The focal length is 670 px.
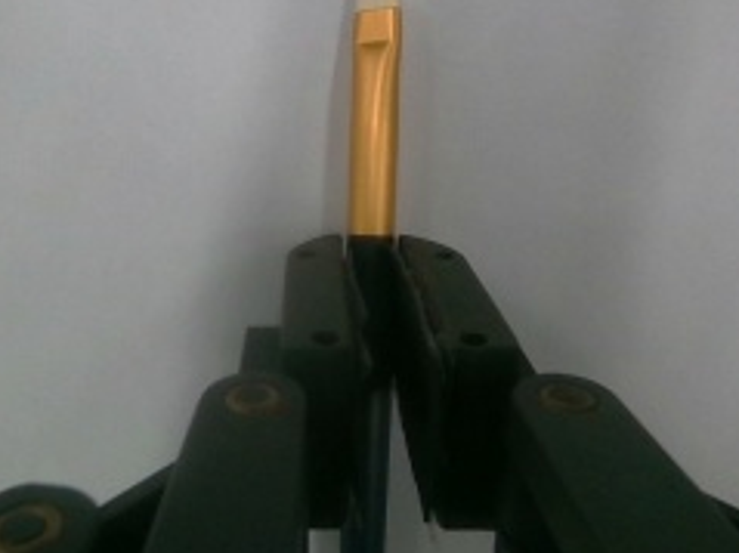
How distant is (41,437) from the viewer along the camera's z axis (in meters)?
0.106

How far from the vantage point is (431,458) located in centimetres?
7.5

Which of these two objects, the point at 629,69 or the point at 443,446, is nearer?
the point at 443,446

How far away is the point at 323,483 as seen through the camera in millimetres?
75

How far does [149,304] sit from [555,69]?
0.255 feet

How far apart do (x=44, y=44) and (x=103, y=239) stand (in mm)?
32

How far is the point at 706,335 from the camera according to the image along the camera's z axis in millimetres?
124

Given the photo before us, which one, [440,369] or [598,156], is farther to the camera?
[598,156]

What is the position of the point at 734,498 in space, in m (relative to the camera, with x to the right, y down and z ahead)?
(0.065, 0.040, 0.128)

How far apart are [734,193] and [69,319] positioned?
115mm

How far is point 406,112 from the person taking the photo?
0.111 metres

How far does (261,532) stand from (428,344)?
0.101 ft

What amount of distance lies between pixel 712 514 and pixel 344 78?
79mm

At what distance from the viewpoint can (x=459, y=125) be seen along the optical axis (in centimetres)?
11.2

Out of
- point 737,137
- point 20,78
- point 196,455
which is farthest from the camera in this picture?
point 737,137

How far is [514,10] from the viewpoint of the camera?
112 millimetres

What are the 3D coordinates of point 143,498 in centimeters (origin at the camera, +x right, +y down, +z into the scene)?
(-2.2, 2.1, 6.3)

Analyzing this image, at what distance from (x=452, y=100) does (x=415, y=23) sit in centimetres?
1.4

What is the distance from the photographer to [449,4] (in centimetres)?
11.0

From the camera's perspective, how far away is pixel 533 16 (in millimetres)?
113

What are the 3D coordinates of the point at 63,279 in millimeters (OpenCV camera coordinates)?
(-49, 1, 104)

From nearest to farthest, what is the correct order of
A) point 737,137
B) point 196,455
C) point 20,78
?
1. point 196,455
2. point 20,78
3. point 737,137

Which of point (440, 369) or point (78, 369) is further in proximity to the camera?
point (78, 369)
